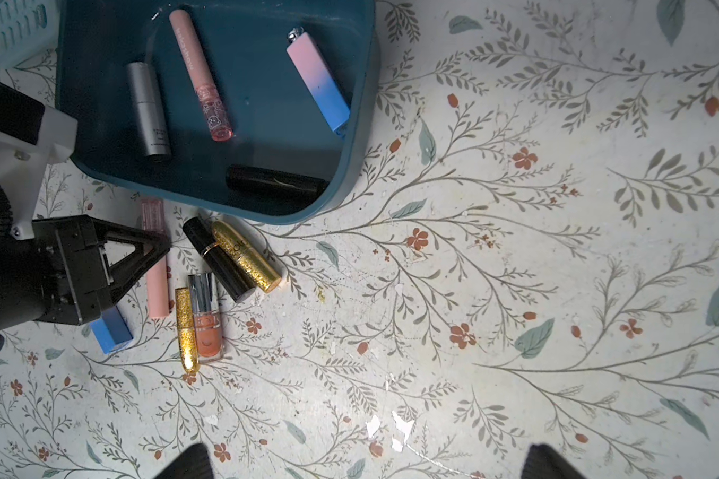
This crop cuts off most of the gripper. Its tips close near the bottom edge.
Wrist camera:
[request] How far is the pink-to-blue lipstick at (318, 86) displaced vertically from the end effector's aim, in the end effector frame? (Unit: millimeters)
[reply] That's 79 mm up, gripper frame.
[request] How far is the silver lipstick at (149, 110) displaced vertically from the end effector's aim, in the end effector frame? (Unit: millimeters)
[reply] That's 60 mm up, gripper frame.
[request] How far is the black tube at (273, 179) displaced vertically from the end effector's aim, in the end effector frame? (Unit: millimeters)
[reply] That's 18 mm up, gripper frame.
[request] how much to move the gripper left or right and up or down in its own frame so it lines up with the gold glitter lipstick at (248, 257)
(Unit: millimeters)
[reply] Move 105 mm to the left and 41 mm down.
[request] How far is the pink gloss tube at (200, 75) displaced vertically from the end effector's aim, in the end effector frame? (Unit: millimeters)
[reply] That's 85 mm up, gripper frame.
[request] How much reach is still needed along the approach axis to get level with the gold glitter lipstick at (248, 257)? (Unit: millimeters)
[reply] About 203 mm.
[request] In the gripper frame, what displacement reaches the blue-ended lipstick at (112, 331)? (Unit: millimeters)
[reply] The TCP reaches the blue-ended lipstick at (112, 331) after a tool-frame translation of 252 mm to the left, 120 mm down and 214 mm forward.
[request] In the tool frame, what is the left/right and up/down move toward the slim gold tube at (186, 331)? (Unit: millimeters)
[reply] To center the slim gold tube at (186, 331) on the tool axis, the gripper moves 168 mm to the left and 105 mm down.
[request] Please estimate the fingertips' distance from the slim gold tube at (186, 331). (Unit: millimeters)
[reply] About 278 mm.
